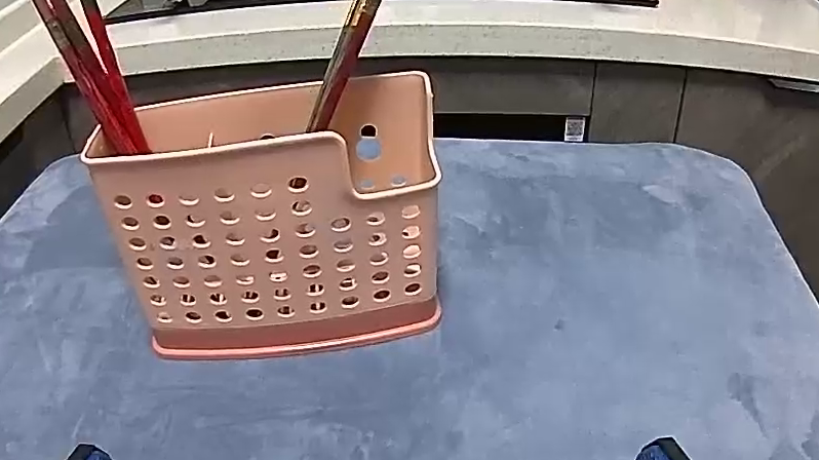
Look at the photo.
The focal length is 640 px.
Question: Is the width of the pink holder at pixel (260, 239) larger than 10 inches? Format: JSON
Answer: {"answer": false}

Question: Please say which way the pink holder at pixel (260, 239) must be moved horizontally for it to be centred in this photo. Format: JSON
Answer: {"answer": "right"}

